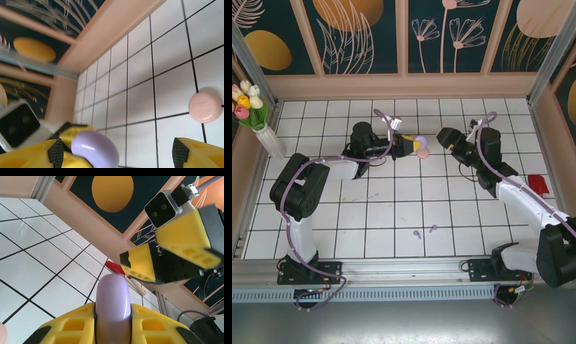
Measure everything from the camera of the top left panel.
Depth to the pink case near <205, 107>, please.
248 millimetres

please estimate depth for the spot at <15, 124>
190 millimetres

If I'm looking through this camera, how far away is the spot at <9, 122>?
185 millimetres

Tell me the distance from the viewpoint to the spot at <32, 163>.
65 millimetres

